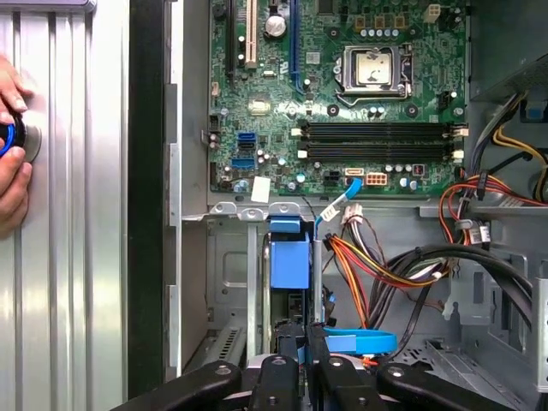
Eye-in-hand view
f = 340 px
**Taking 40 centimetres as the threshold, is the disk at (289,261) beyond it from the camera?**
No

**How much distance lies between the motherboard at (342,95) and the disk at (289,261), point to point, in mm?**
205 millimetres

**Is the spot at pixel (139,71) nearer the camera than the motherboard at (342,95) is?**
Yes

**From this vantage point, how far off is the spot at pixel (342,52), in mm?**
328 millimetres

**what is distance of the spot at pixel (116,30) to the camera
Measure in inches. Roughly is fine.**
14 inches

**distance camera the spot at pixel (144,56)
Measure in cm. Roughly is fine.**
18 centimetres

